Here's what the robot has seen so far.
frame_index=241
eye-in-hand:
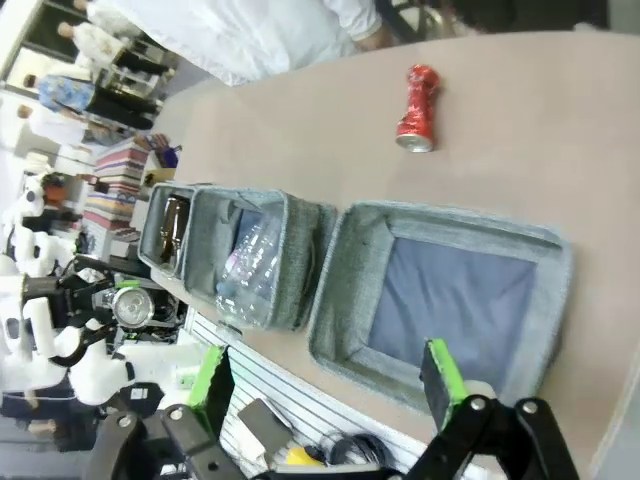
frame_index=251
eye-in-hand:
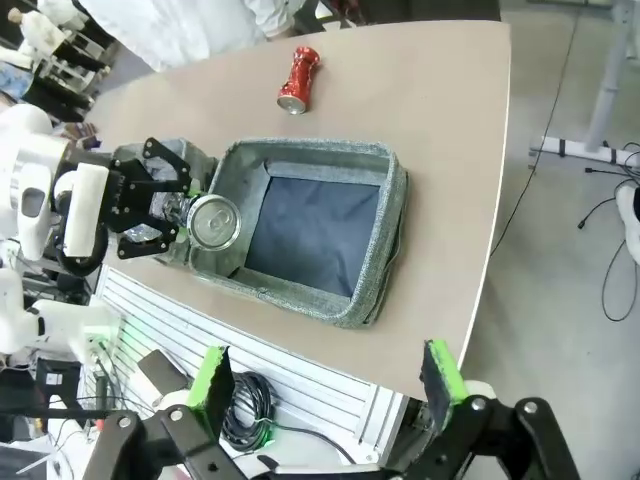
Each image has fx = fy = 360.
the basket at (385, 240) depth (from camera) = 42.2 cm
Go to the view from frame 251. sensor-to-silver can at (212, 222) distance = 35.0 cm
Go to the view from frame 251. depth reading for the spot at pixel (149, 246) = 37.2 cm
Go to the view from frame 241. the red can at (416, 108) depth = 47.1 cm
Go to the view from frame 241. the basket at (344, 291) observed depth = 49.9 cm
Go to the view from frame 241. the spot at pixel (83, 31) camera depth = 300.7 cm
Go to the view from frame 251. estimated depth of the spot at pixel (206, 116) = 76.4 cm
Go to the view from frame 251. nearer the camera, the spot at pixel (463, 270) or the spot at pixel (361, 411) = The spot at pixel (463, 270)
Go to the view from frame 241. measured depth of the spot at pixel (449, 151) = 47.3 cm
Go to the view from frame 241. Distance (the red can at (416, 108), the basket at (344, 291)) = 27.8 cm
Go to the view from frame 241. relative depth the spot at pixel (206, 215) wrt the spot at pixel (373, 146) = 16.9 cm
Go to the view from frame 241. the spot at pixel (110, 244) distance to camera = 207.9 cm
